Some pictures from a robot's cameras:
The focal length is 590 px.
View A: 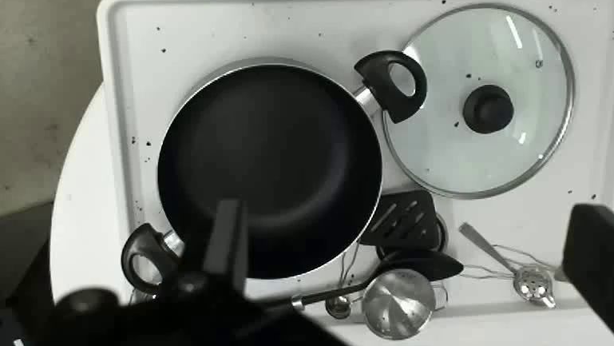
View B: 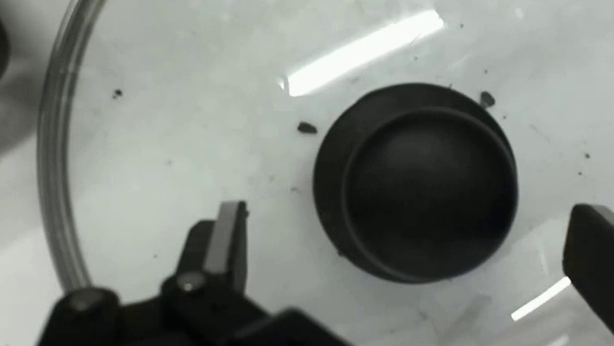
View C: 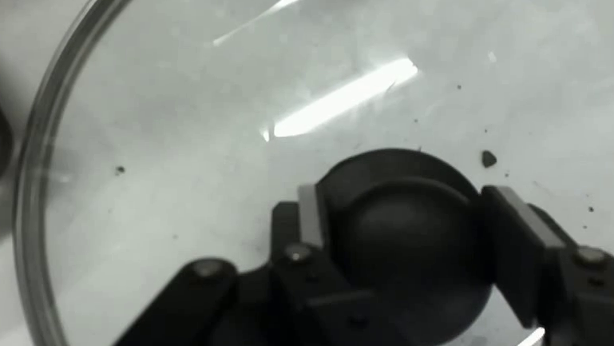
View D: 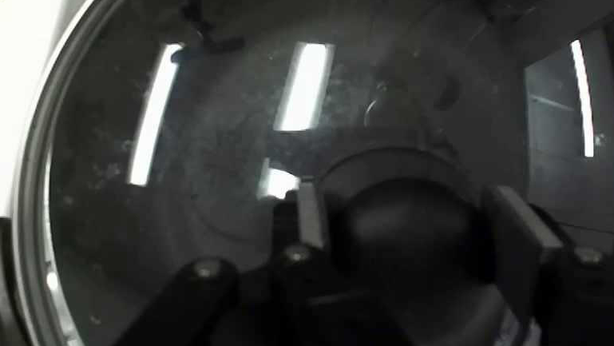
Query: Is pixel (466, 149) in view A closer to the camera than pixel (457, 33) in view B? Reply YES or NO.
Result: NO
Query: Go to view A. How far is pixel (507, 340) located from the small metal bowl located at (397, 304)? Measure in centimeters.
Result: around 20.2 centimetres
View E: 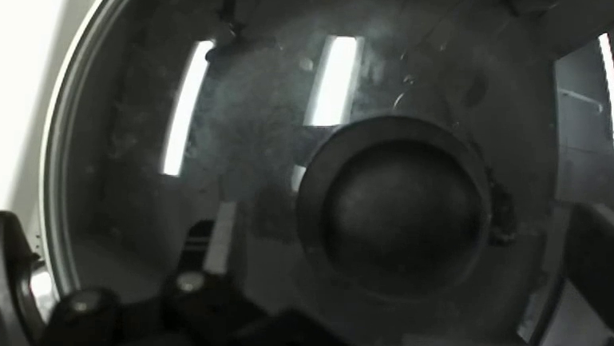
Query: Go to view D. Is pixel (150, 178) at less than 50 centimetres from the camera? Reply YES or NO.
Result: YES
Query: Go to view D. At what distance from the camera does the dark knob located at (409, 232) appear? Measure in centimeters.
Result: around 15.5 centimetres
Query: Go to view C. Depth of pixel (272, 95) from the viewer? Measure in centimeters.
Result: around 20.9 centimetres
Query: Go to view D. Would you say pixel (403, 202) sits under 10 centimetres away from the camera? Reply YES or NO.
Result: NO
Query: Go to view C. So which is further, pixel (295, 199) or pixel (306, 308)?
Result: pixel (295, 199)
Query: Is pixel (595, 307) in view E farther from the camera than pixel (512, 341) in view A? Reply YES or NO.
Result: NO
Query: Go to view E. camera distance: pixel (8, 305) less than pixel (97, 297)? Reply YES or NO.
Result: NO
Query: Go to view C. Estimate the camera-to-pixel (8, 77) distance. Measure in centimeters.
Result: around 20.9 centimetres
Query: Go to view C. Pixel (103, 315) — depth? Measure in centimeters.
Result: around 21.5 centimetres
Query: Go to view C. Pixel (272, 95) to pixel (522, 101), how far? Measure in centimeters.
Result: around 8.9 centimetres
